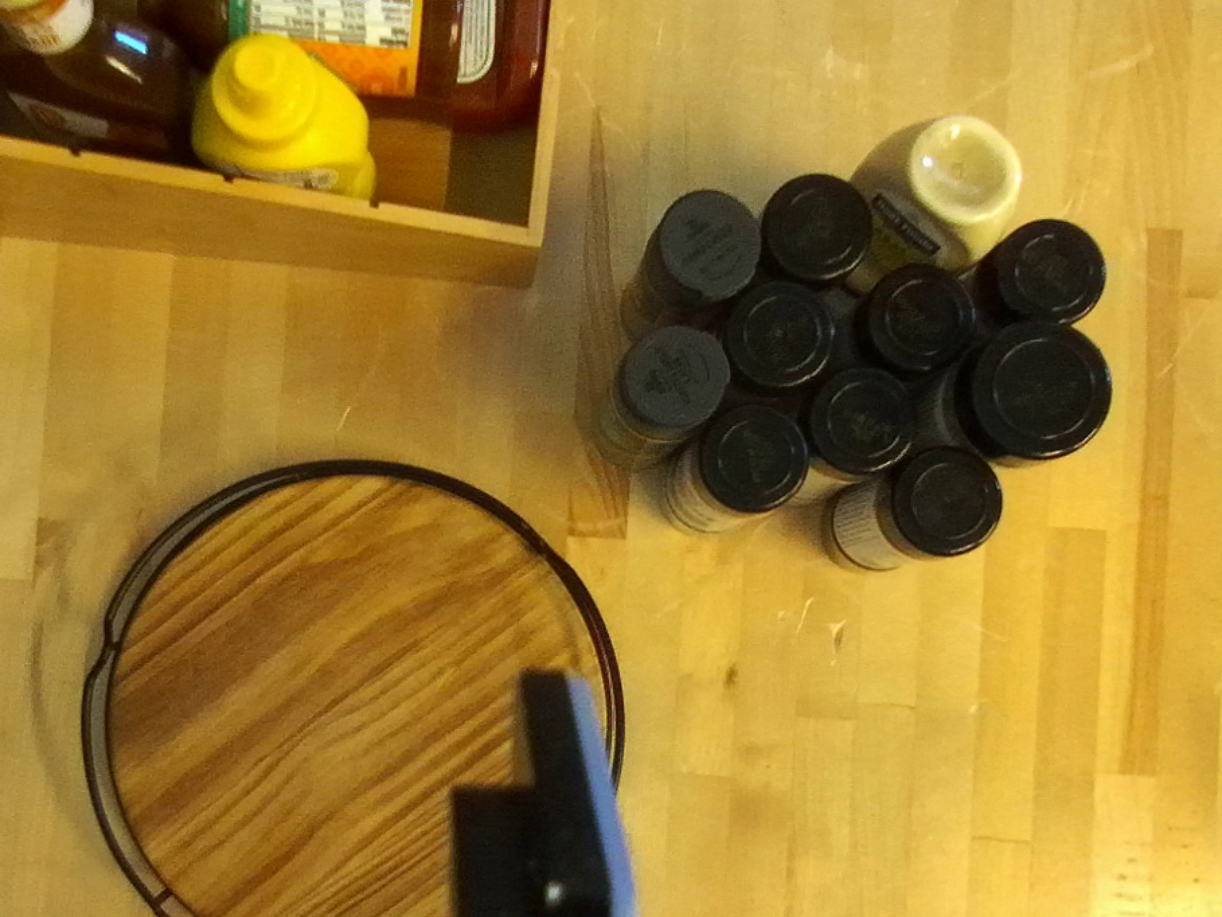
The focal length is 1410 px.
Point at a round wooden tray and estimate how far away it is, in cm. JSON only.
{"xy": [342, 607], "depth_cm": 64.8}
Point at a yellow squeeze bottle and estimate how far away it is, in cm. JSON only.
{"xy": [278, 112], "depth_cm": 53.8}
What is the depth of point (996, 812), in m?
0.666
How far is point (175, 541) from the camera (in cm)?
66.4
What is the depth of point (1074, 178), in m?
0.671
